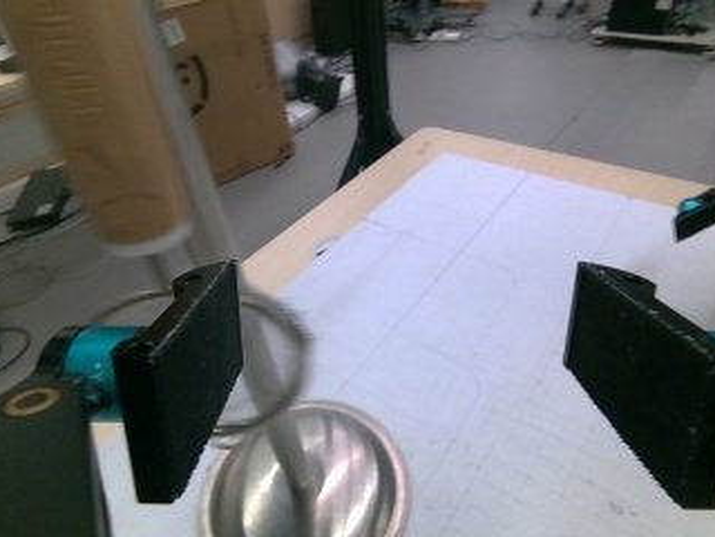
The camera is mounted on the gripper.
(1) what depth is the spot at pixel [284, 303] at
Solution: Roughly 49.0 centimeters.
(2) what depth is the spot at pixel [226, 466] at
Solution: Roughly 35.2 centimeters.
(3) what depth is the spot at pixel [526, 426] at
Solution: Roughly 36.7 centimeters.
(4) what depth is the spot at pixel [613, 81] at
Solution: Roughly 245.1 centimeters.
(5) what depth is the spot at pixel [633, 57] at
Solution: Roughly 269.6 centimeters.
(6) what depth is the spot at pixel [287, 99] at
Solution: Roughly 246.6 centimeters.
